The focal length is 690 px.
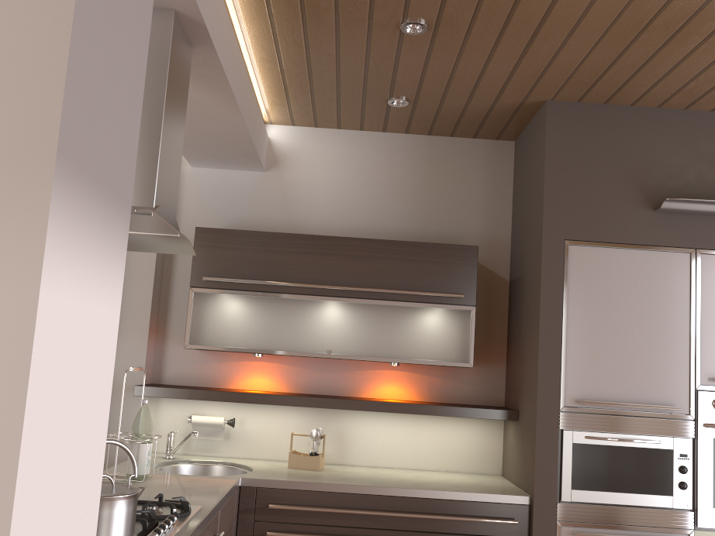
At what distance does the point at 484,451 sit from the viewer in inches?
140

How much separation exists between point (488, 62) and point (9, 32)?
209 centimetres

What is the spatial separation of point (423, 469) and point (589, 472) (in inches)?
35.0

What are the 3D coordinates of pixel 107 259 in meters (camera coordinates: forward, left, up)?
(1.39, 0.51, 0.02)

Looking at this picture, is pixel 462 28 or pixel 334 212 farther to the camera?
pixel 334 212

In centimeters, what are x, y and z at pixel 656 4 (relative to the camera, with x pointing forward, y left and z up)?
(234, -101, 89)

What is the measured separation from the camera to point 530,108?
331 cm

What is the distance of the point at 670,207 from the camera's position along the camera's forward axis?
10.1 ft

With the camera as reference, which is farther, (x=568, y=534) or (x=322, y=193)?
(x=322, y=193)

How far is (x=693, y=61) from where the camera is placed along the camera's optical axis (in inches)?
108

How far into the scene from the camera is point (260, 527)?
2951 millimetres

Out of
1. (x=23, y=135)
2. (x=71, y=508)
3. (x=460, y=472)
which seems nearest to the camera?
(x=23, y=135)

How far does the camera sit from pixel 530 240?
3325 mm

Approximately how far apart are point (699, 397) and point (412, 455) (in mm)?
1388

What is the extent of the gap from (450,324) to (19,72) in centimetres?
250

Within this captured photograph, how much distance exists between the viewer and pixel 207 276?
3.34 m

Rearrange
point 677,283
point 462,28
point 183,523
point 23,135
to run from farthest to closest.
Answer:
point 677,283 > point 462,28 > point 183,523 > point 23,135

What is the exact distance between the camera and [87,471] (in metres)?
1.35

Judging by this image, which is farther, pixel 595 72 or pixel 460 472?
pixel 460 472

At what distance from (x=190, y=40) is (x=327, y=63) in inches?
33.7

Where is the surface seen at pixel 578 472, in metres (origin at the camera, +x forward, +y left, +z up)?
(2.97, -0.96, -0.89)

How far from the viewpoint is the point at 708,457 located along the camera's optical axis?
2989 mm

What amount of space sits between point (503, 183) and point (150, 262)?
1.92 m
